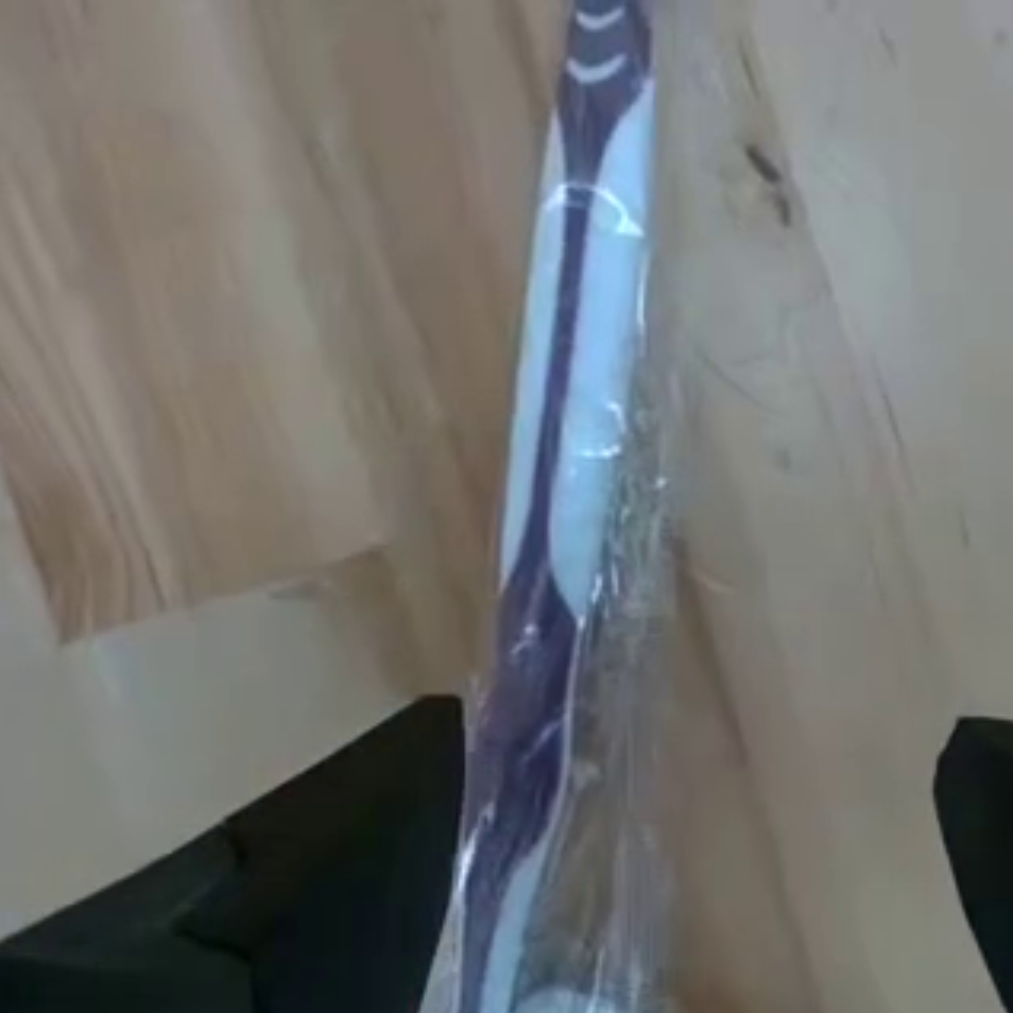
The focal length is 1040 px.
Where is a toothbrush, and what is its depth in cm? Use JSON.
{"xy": [587, 275], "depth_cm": 12.4}
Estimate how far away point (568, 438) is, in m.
0.125
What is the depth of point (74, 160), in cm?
12.5
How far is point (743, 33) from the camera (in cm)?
12.4
